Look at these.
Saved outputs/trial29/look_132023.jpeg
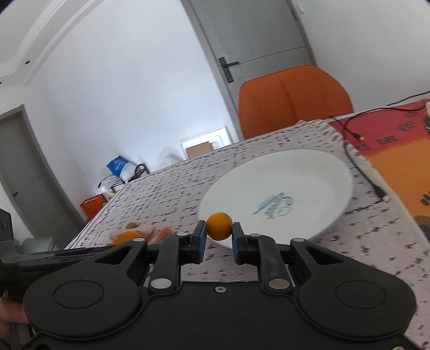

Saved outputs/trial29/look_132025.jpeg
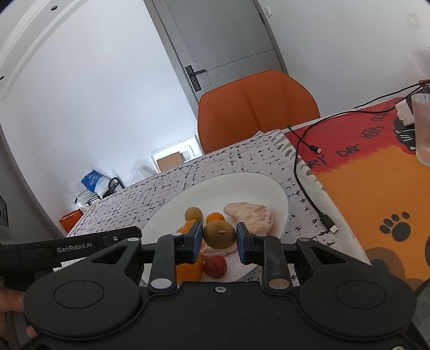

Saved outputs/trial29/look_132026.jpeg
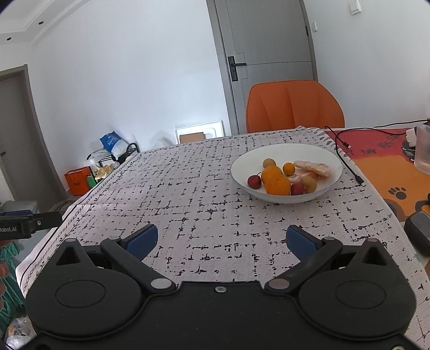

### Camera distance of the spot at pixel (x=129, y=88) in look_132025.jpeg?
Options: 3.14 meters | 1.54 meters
1.54 meters

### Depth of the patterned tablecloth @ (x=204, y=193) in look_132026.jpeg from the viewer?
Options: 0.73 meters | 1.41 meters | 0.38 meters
0.38 meters

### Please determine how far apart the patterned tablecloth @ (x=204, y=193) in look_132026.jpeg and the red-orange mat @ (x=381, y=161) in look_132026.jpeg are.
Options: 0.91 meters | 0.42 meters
0.42 meters

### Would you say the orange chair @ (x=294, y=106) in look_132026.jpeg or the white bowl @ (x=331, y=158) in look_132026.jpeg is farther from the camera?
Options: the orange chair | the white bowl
the orange chair

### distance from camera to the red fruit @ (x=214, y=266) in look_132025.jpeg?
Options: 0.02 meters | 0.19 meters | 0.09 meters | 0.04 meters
0.19 meters

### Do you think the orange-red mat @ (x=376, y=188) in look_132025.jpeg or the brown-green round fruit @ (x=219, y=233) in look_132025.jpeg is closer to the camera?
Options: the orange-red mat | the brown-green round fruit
the brown-green round fruit

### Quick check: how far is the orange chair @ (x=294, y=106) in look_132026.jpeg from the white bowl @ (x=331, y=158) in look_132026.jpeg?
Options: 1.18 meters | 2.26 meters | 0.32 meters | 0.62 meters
0.62 meters

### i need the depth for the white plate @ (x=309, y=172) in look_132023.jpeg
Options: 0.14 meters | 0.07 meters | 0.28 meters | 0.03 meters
0.28 meters

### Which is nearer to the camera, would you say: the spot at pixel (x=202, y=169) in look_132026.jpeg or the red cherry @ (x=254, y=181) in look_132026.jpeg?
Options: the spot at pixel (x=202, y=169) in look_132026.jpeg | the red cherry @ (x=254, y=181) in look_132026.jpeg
the red cherry @ (x=254, y=181) in look_132026.jpeg

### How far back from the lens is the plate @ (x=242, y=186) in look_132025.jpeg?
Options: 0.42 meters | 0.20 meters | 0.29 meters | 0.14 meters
0.29 meters

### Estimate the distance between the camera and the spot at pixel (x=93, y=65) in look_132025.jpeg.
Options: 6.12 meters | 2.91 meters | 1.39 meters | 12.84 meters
1.39 meters

